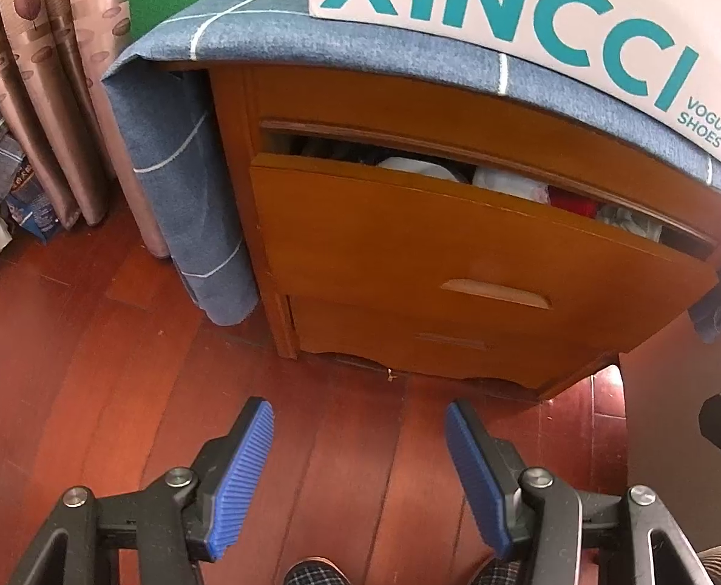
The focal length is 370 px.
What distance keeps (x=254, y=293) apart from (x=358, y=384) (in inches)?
8.62

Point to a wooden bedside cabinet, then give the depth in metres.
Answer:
(244, 198), 0.299 metres

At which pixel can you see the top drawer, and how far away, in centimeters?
(456, 244), 28.3 centimeters

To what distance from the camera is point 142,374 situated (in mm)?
516

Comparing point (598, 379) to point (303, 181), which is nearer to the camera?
point (303, 181)

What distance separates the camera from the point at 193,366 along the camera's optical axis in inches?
20.99

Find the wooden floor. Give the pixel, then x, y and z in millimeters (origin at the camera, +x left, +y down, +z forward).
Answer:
(79, 371), at (490, 134, 505)

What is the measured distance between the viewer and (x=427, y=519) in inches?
17.08

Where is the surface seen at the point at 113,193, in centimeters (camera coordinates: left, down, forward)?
(60.2, -24.7, 74.2)

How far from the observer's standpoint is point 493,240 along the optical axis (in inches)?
10.68

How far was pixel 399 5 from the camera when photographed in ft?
0.429

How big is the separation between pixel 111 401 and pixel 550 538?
630 mm

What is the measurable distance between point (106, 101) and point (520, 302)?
1.843 feet

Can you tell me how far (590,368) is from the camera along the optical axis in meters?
0.437

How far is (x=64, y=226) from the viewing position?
2.077 ft

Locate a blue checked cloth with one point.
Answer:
[255, 28]

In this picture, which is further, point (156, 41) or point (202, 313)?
point (202, 313)

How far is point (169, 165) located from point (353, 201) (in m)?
0.134

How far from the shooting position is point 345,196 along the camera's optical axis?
262 mm

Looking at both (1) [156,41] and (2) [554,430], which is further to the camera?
(2) [554,430]

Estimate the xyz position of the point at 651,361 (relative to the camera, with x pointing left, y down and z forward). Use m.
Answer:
(-0.414, 0.095, 0.404)
